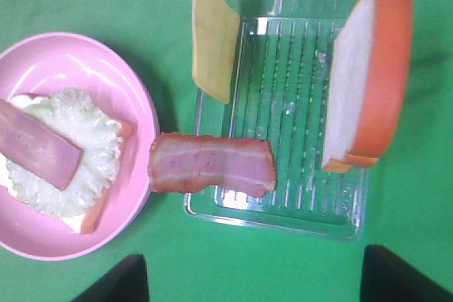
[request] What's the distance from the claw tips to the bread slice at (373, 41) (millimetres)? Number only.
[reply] 135
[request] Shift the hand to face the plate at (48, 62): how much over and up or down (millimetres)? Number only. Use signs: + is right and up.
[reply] [-188, 36]
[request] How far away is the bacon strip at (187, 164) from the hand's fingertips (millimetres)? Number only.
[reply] 184
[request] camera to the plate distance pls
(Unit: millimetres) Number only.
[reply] 389
